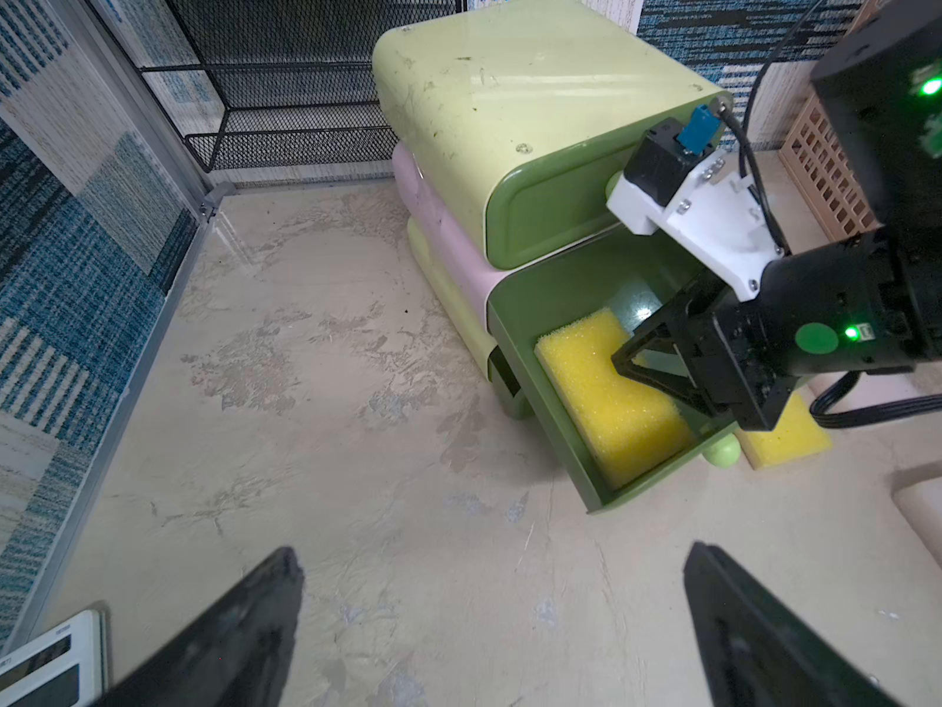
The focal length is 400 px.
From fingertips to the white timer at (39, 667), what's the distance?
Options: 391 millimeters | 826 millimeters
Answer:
391 millimeters
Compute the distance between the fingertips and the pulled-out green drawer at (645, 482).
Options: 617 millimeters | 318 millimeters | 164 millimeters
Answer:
164 millimeters
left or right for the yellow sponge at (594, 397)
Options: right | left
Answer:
right
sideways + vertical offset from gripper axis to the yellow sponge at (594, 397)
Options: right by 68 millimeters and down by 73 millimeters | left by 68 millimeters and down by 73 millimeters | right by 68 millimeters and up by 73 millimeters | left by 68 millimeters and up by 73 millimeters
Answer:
right by 68 millimeters and down by 73 millimeters
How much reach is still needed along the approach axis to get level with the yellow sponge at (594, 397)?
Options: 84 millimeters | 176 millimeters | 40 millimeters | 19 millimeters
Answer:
176 millimeters
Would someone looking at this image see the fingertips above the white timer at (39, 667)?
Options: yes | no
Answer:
yes
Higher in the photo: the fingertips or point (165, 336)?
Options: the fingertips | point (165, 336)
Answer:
point (165, 336)
